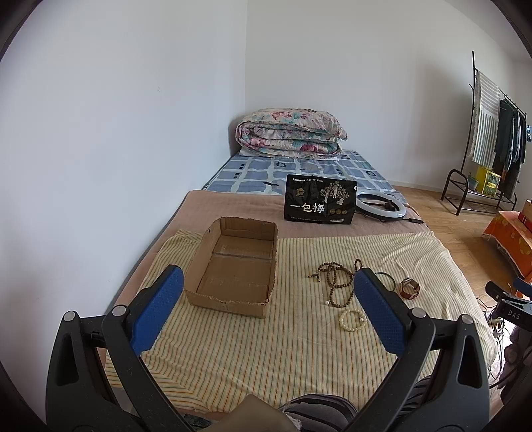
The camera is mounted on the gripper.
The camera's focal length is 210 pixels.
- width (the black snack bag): 14.6 centimetres
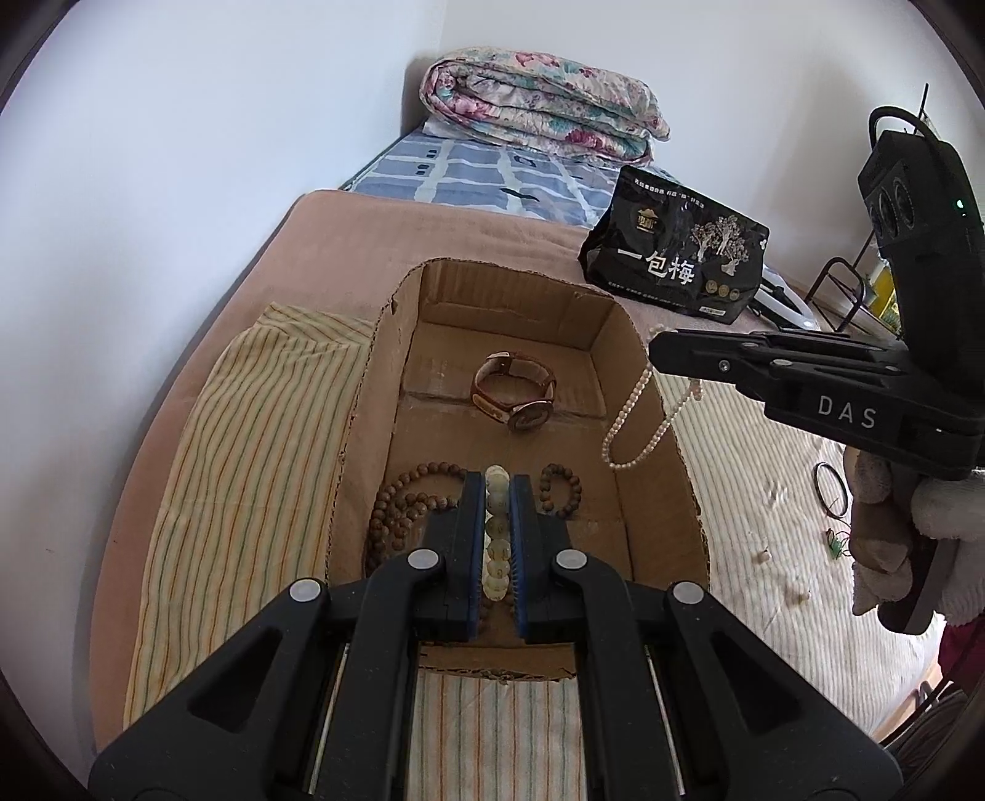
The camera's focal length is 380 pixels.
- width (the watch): 5.9 centimetres
